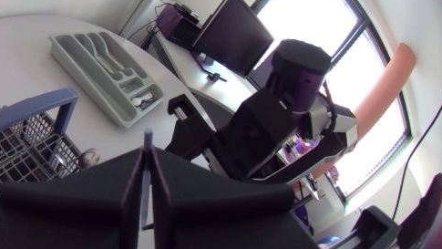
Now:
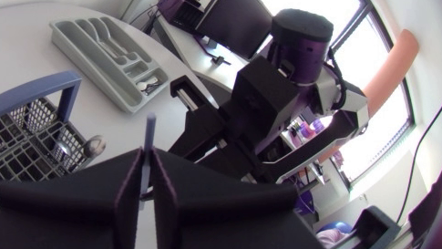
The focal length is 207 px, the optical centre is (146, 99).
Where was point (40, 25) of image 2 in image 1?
[40, 38]
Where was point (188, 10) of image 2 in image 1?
[186, 27]
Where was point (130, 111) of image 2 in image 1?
[124, 126]
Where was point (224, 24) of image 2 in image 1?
[221, 41]
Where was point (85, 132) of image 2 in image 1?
[80, 145]
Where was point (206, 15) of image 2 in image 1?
[203, 32]
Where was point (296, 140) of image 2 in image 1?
[290, 155]
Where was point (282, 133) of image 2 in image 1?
[276, 149]
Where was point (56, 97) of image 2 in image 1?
[54, 111]
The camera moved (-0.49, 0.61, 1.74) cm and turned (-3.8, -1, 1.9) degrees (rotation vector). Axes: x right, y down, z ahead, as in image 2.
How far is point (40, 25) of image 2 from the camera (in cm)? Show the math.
In image 1: (40, 38)
Lens distortion: too large to triangulate
Estimated depth: about 58.3 cm
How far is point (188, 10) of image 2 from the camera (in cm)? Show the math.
In image 1: (186, 27)
Lens distortion: too large to triangulate
Estimated depth: about 129.0 cm
